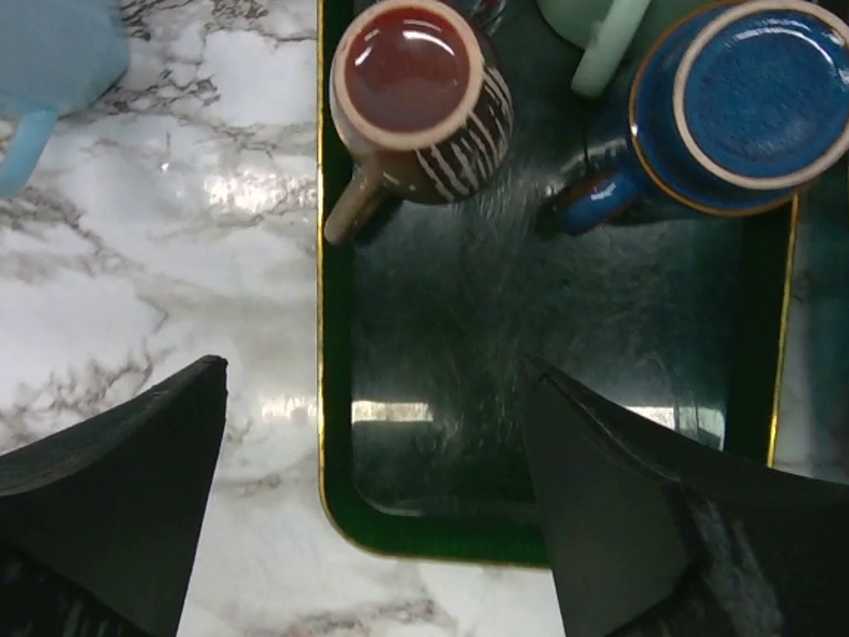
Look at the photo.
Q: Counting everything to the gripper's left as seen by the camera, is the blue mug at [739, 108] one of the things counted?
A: No.
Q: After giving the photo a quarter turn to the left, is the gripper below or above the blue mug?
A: Below.
